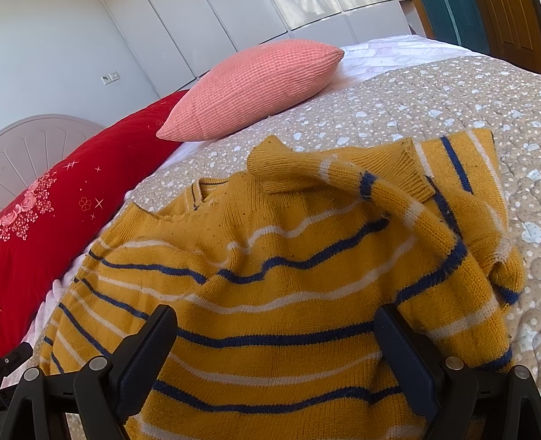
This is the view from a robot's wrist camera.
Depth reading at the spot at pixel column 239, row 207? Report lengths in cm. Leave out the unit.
17.6
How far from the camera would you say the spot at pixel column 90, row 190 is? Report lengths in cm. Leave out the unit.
50.2
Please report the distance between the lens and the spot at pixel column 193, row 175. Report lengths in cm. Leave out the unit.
43.7
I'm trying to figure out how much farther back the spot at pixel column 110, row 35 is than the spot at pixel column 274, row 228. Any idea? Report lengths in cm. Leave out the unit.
130.2
